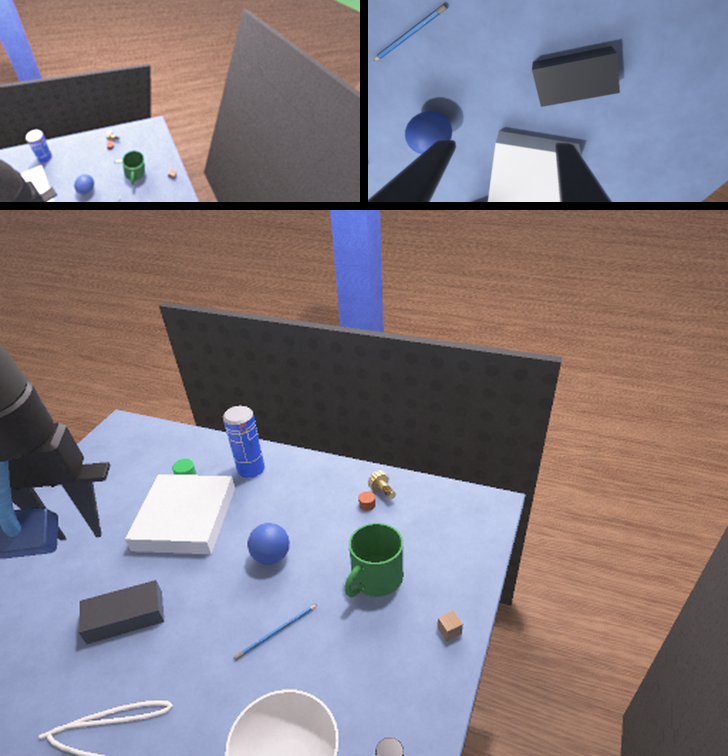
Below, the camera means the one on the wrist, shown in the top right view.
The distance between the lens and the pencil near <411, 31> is 319 millimeters.
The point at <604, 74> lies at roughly 329 millimeters from the camera.
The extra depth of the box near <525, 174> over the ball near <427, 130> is 78 millimeters.
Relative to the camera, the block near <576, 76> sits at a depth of 330 millimeters.
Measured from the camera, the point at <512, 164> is 405 millimeters away.
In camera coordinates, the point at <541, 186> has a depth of 432 millimeters.
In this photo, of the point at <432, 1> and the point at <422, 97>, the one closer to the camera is the point at <432, 1>.
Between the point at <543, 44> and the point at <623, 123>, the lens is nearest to the point at <543, 44>.
